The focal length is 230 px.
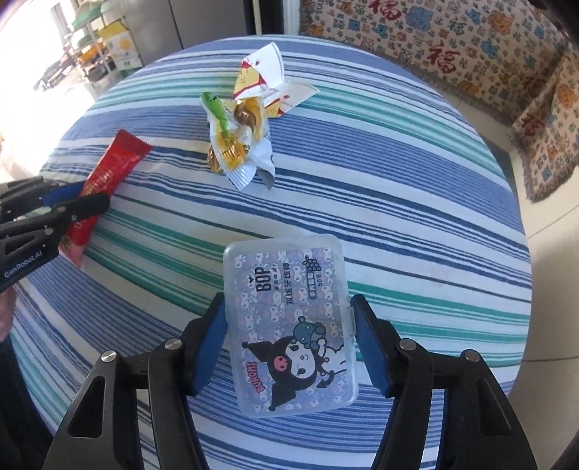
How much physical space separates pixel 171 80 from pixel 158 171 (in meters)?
0.17

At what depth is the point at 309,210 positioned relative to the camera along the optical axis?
15.7 centimetres

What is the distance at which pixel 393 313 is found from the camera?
132 mm

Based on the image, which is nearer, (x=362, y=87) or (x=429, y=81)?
(x=362, y=87)

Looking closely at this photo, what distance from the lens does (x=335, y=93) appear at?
20.9cm

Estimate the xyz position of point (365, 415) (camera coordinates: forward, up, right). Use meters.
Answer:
(0.111, -0.116, 0.050)

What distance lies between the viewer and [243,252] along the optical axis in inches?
4.67

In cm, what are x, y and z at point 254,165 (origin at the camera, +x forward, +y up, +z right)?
(15.1, 4.7, -2.3)

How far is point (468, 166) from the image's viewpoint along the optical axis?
18.0 cm

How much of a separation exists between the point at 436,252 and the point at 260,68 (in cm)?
22.9

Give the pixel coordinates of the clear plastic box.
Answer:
[291, 325]

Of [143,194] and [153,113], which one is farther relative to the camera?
[153,113]

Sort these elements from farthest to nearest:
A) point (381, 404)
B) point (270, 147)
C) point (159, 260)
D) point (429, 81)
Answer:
1. point (429, 81)
2. point (270, 147)
3. point (159, 260)
4. point (381, 404)

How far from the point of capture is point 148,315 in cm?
13.1

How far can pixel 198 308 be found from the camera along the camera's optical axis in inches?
5.26

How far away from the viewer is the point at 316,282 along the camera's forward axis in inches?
4.48

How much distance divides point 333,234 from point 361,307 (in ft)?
0.20

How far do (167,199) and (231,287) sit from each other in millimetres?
98
